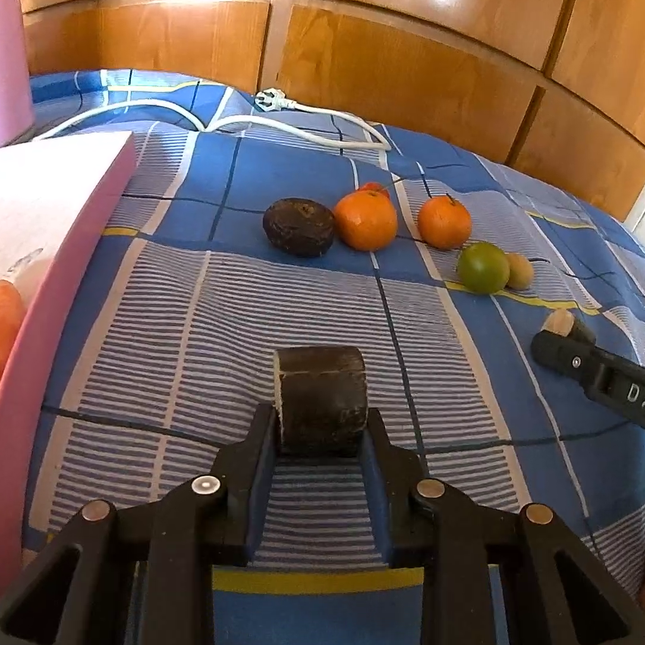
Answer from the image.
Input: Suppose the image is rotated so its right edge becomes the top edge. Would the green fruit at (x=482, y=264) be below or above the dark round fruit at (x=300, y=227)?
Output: above
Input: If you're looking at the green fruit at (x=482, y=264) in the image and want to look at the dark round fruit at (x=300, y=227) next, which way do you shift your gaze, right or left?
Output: left
